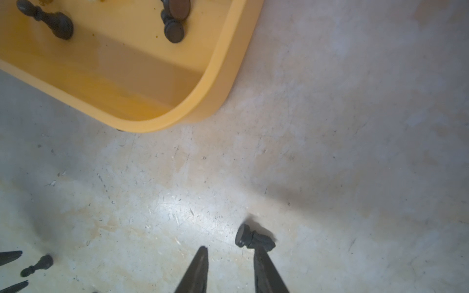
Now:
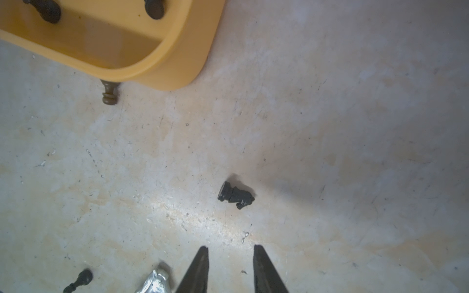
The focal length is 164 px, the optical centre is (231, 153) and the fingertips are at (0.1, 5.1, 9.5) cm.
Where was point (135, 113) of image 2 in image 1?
[149, 141]
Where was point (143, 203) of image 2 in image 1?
[155, 235]
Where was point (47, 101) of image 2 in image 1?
[58, 120]
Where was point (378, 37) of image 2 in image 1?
[434, 78]
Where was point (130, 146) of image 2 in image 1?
[143, 175]
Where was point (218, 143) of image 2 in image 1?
[238, 181]
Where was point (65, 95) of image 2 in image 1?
[76, 116]
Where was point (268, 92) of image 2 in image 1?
[297, 131]
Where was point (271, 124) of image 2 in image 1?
[299, 166]
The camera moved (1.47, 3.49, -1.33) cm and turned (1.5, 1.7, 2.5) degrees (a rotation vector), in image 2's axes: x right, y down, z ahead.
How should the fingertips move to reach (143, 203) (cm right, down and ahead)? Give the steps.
Match in image 1: (155, 235)
Lens distortion: small
Corrected for the turn = (155, 235) rotated by (-1.5, -1.7, -2.5) degrees = (152, 245)
Shift in y = 245 - 203 = 42 px
Pixels from centre = 245 - 153 = 92 px
Depth = (focal length × move down - pixels from centre × move ahead) / shift = (164 × 3.49 - 92 × (-1.33)) / 42 = (572.36 - (-122.36)) / 42 = 694.72 / 42 = 16.5 cm
Right of the camera ≈ -8.8 cm
Down from the camera ≈ 4.7 cm
From the fingertips = (right, down, depth) - fingertips = (-8.8, 4.7, 16.5) - (0.1, 5.1, 9.5) = (-8.9, -0.4, 7.0) cm
Is that point where the fingertips would close? no
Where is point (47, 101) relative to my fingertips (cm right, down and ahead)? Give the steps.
Match in image 1: (58, 120)
Lens distortion: small
Corrected for the turn = (58, 120) rotated by (-1.5, -1.7, -2.5) degrees = (47, 131)
Shift in y = 131 - 101 = 30 px
Pixels from centre = 131 - 153 = -22 px
Depth = (focal length × move down - pixels from centre × move ahead) / shift = (164 × 3.49 - (-22) × (-1.33)) / 30 = (572.36 - 29.26) / 30 = 543.1 / 30 = 18.1 cm
Right of the camera ≈ -20.3 cm
Down from the camera ≈ -5.4 cm
From the fingertips = (right, down, depth) - fingertips = (-20.3, -5.4, 18.1) - (0.1, 5.1, 9.5) = (-20.4, -10.5, 8.6) cm
Is that point where the fingertips would close? no
